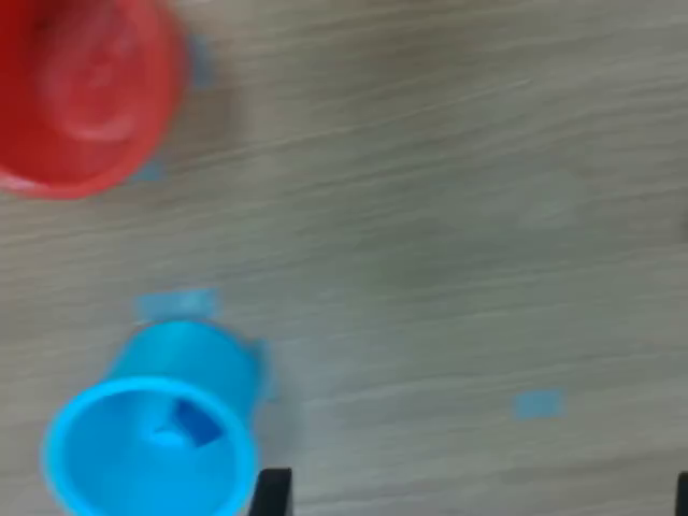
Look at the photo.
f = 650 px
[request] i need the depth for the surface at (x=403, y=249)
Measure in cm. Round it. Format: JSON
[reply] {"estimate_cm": 36}
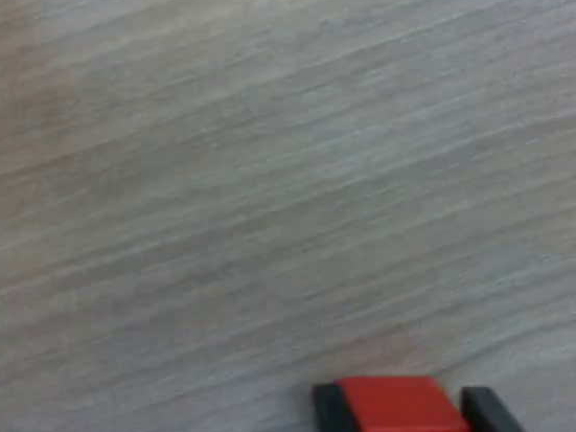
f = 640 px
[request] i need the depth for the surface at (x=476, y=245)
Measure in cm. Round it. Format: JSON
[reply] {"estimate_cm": 16}
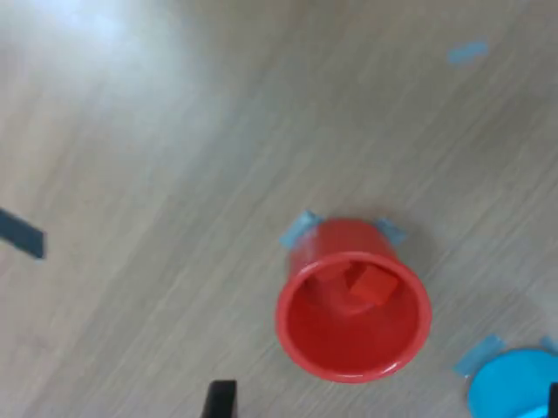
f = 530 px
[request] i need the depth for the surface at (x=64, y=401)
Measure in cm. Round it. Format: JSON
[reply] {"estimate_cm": 45}
